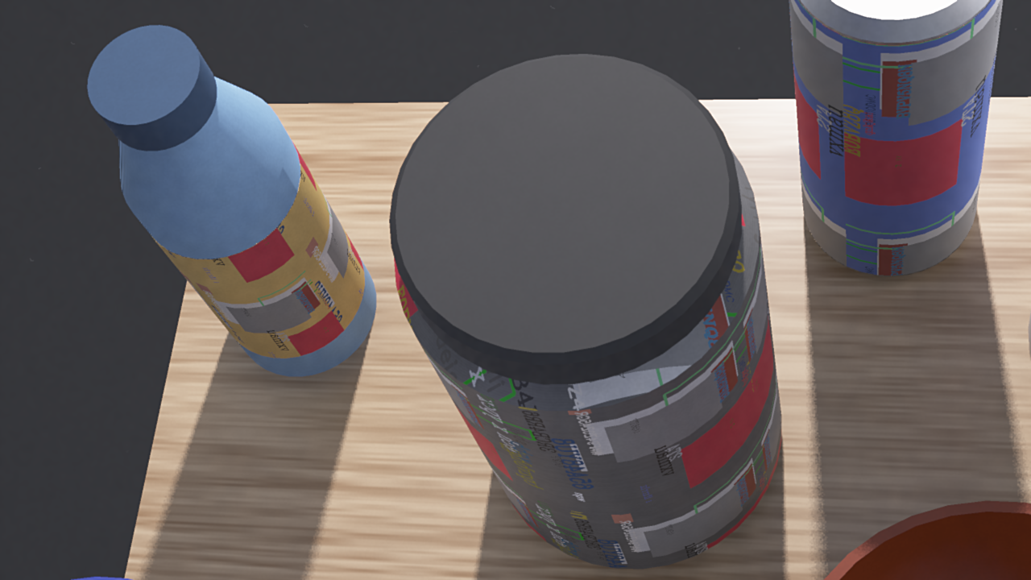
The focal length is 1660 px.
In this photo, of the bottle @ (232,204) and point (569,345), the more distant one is the bottle @ (232,204).
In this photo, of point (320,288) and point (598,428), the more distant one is point (320,288).
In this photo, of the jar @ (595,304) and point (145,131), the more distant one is point (145,131).
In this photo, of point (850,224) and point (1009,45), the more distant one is point (1009,45).
